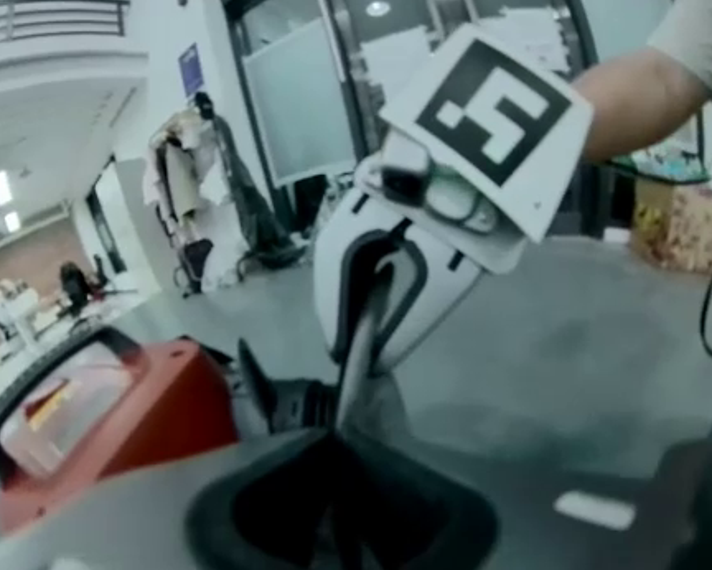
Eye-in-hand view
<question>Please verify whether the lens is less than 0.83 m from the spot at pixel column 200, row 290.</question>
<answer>No.</answer>
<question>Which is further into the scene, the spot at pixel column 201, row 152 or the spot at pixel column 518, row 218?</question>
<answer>The spot at pixel column 201, row 152.</answer>
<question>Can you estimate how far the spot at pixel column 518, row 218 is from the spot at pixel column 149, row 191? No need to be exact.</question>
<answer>2.9 m.</answer>
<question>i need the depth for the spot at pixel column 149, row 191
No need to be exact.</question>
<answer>1.9 m.</answer>
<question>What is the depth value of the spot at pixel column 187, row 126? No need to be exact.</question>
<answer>1.6 m.</answer>
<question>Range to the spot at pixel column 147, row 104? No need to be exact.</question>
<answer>1.9 m.</answer>
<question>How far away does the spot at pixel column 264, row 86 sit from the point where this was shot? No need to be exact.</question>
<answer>1.8 m.</answer>
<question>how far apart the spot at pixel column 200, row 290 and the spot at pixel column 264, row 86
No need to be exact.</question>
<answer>1.9 m.</answer>
